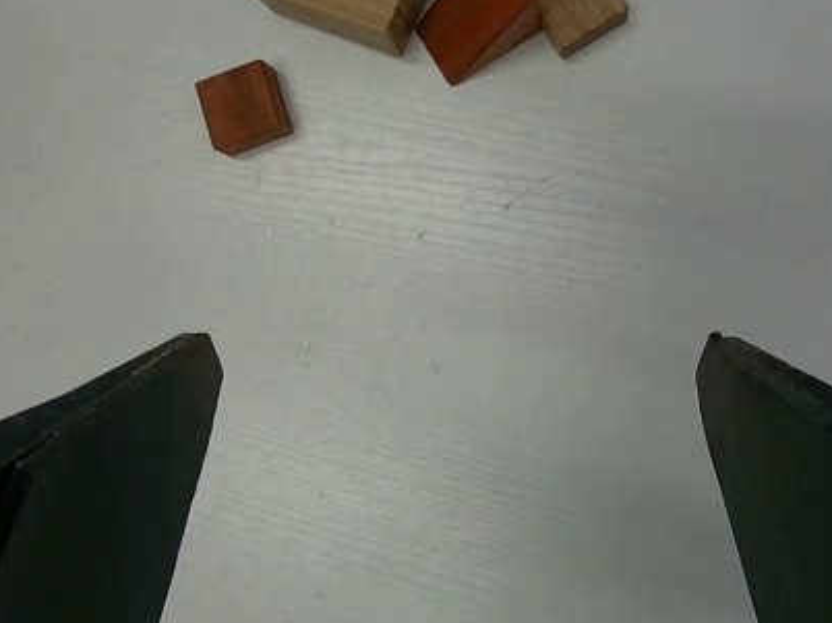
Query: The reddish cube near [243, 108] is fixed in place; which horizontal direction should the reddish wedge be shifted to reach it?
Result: left
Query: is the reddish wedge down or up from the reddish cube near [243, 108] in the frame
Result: up
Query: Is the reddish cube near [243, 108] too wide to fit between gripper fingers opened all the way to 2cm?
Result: yes
